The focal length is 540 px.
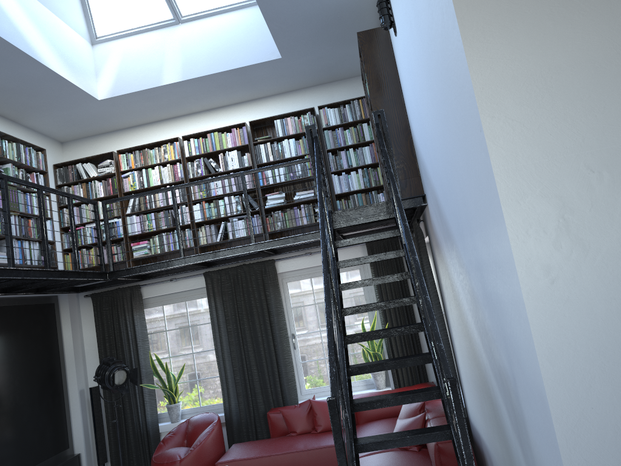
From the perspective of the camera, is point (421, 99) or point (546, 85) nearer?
point (546, 85)

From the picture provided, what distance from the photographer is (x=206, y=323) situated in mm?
6992

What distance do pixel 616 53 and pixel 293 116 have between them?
507cm

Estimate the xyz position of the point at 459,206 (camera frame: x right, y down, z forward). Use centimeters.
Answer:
(84, -3, 302)

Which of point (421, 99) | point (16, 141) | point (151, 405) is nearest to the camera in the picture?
point (421, 99)

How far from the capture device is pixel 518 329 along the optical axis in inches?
86.8

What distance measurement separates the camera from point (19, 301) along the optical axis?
20.1ft

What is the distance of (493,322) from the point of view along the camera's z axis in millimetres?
2713

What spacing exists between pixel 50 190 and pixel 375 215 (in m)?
3.25

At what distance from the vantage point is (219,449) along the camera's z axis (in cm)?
597

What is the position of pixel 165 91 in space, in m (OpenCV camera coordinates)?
(-1.73, -1.43, 6.42)

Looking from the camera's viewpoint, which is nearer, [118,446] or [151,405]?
[118,446]

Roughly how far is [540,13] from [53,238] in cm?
587

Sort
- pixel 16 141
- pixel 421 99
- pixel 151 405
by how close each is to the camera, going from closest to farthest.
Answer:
pixel 421 99 < pixel 16 141 < pixel 151 405

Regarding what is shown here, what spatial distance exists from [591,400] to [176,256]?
578 cm

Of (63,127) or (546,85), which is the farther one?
(63,127)

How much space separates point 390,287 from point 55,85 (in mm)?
4422

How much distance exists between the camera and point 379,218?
4533mm

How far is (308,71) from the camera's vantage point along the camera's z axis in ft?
21.6

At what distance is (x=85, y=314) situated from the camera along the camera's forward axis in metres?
7.10

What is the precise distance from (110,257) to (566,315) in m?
5.29

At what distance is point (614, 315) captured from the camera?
1.97 m

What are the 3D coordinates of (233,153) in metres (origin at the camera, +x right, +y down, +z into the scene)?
(-0.98, -0.74, 6.84)
